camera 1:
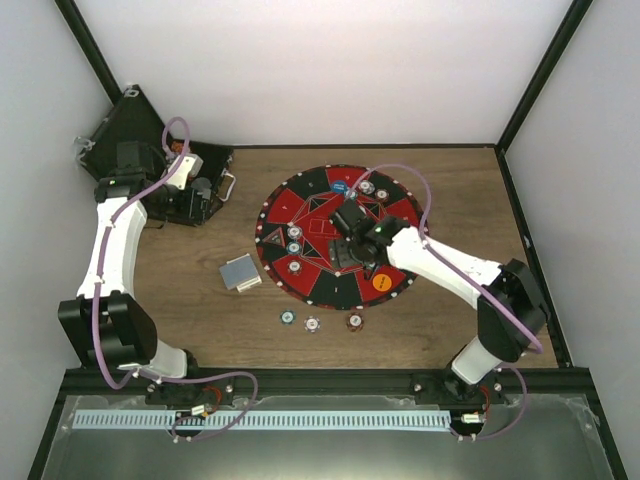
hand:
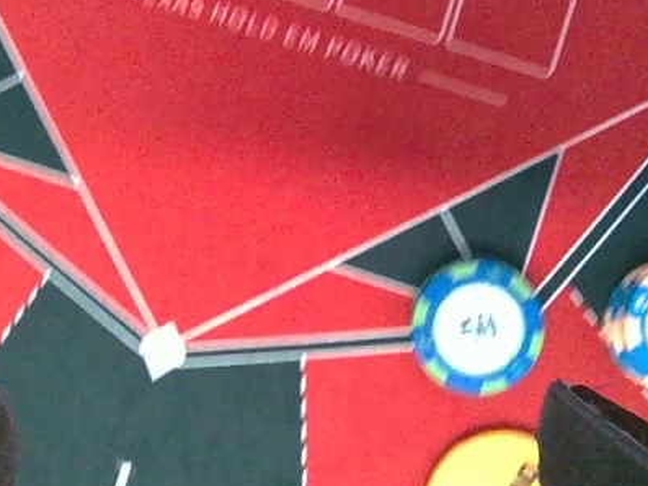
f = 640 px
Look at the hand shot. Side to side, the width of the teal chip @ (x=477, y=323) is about 4.0 cm.
